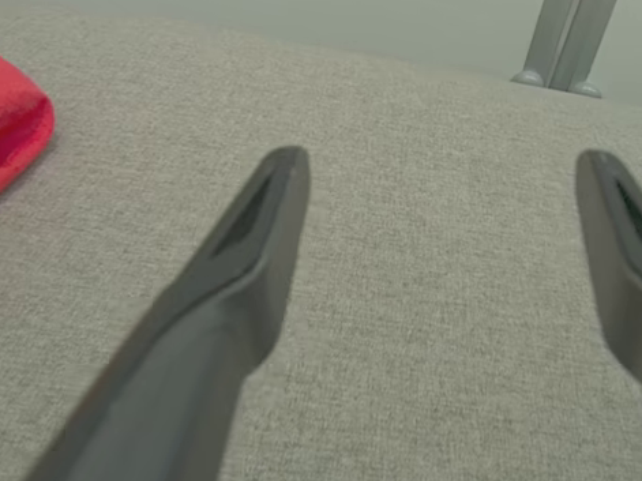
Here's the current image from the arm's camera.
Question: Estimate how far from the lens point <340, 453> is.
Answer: 20.8 cm

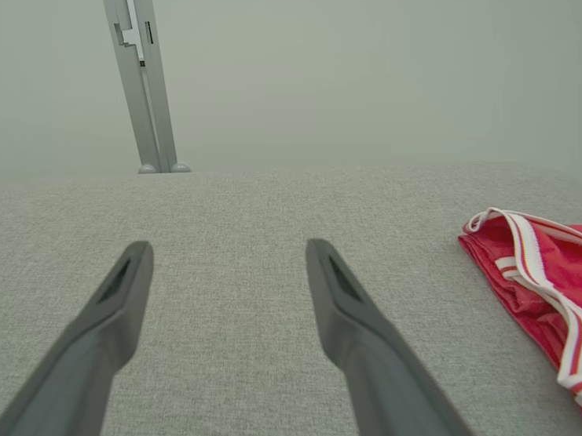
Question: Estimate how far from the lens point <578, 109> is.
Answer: 77.9 cm

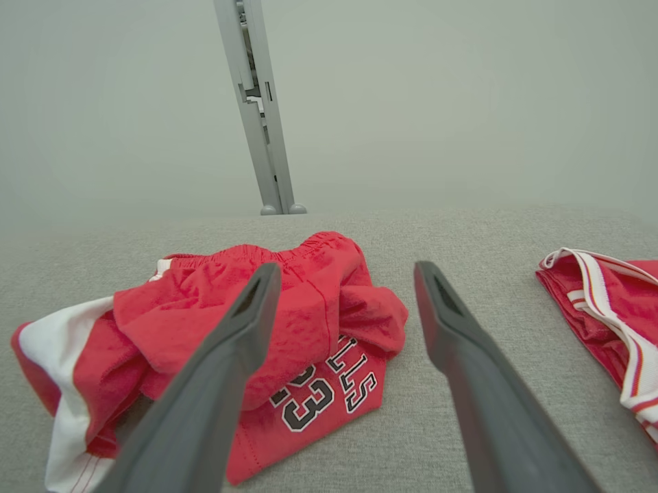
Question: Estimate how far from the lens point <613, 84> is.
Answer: 60.0 cm

